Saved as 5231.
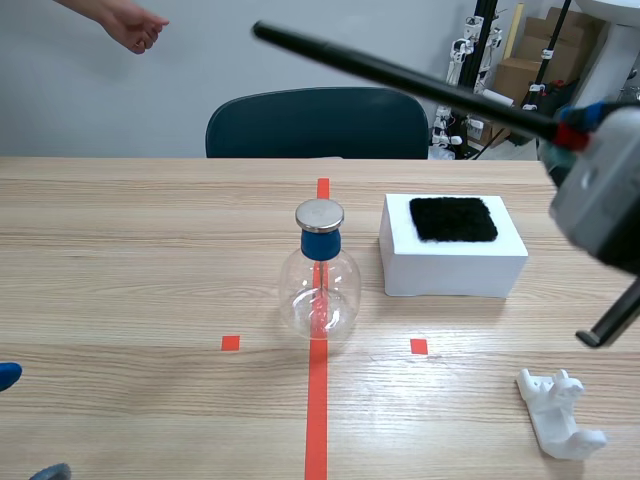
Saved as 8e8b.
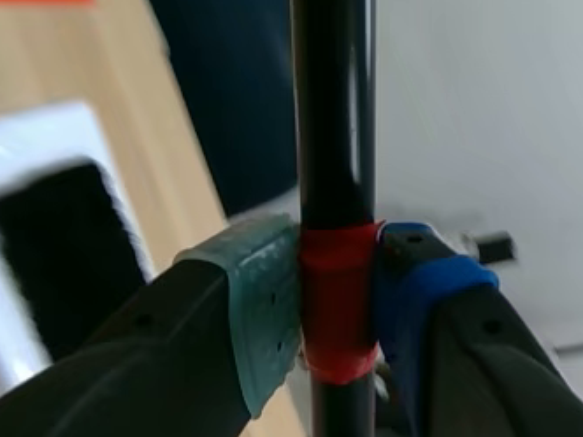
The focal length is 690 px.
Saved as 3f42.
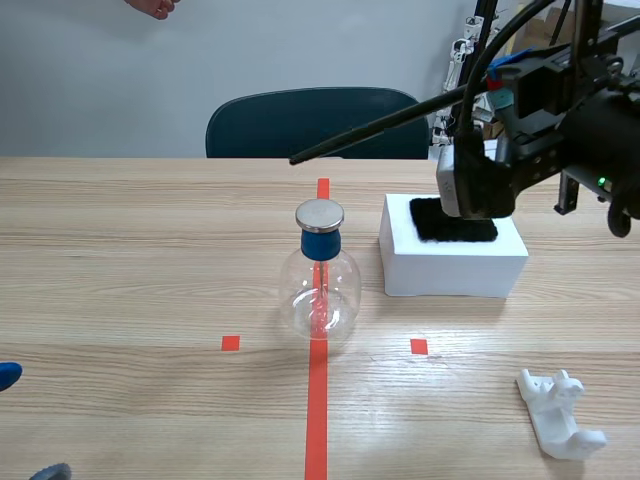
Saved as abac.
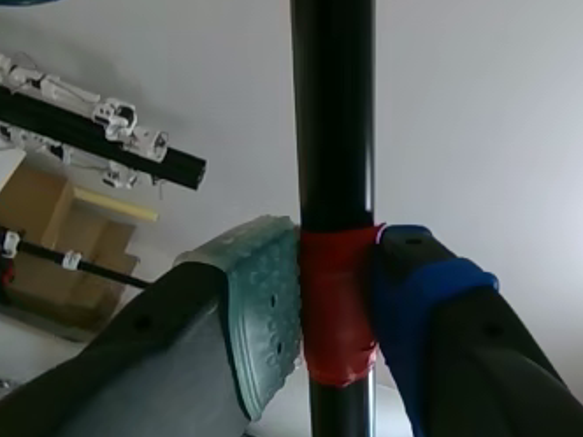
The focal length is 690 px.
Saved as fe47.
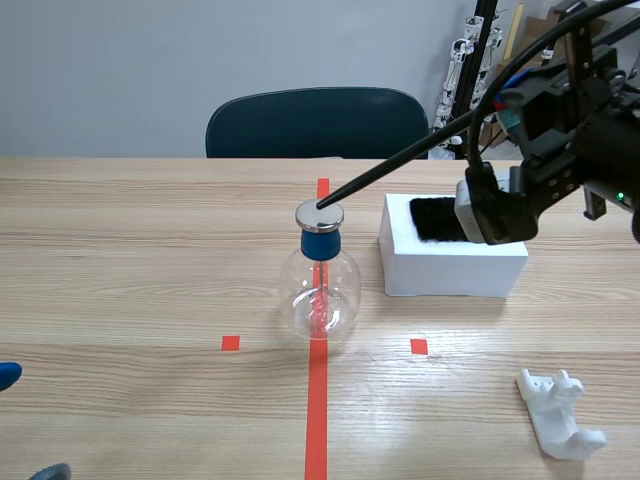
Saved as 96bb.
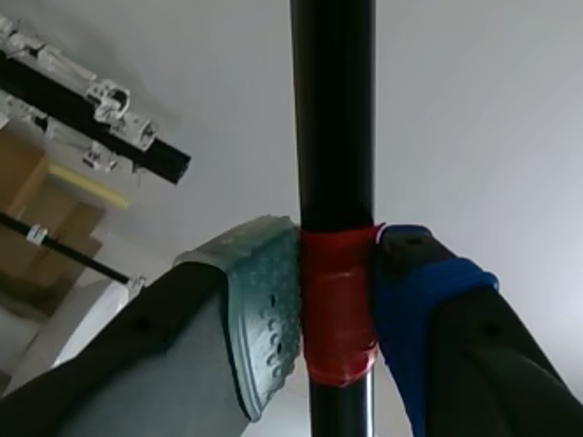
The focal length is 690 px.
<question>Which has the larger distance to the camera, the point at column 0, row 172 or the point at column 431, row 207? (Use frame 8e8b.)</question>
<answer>point at column 431, row 207</answer>
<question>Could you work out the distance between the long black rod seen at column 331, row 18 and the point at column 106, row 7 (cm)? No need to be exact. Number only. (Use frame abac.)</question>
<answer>161</answer>
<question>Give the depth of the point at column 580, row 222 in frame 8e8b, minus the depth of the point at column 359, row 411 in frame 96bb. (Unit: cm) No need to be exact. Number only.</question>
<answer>181</answer>
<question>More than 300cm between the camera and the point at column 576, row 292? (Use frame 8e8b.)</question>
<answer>No</answer>
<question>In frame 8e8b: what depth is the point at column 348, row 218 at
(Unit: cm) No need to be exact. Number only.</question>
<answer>12</answer>
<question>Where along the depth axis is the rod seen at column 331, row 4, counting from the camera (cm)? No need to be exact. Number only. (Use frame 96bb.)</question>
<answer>11</answer>
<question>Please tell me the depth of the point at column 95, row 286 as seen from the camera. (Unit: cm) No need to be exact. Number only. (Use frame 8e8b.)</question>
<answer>35</answer>
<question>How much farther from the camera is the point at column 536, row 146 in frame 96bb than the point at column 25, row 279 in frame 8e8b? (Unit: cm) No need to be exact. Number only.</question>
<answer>109</answer>
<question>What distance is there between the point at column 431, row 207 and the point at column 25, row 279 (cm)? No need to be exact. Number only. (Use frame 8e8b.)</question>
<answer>171</answer>
